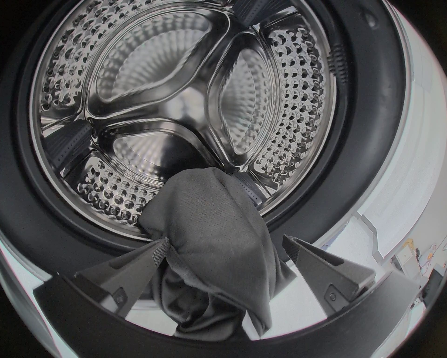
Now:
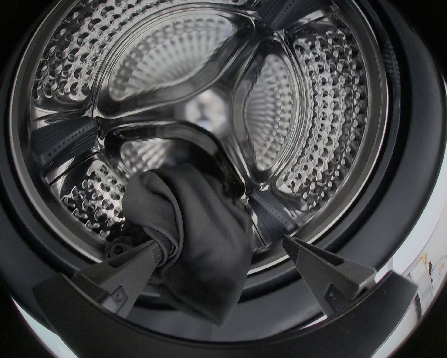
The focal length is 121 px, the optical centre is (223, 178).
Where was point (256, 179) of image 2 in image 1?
[235, 162]
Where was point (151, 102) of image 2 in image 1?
[137, 102]
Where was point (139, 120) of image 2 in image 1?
[127, 118]
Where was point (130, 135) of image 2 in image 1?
[120, 132]
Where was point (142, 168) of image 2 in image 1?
[133, 158]
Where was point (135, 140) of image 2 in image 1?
[125, 136]
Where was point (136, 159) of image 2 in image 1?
[127, 151]
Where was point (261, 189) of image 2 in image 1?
[240, 170]
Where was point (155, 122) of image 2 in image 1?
[141, 119]
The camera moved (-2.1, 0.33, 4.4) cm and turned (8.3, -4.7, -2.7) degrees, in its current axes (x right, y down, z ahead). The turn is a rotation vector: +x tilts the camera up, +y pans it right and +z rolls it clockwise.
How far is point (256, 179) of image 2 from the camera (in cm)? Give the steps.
Same point in image 1: (235, 162)
Lens distortion: small
Corrected for the turn = (235, 162) rotated by (-8.3, 4.7, 2.7) degrees = (245, 180)
Shift in x = 245 - 256 = -11 px
Pixels from centre = 245 - 223 = 22 px
Depth = (focal length * move right - pixels from centre * move ahead) / shift = (121 * (-2.1) - 22 * 4.4) / (-11) = (-254.1 - 96.8) / (-11) = -350.9 / (-11) = 31.9 cm
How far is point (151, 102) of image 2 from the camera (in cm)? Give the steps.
Same point in image 1: (137, 102)
Lens distortion: too large to triangulate
Estimated depth: about 17.2 cm
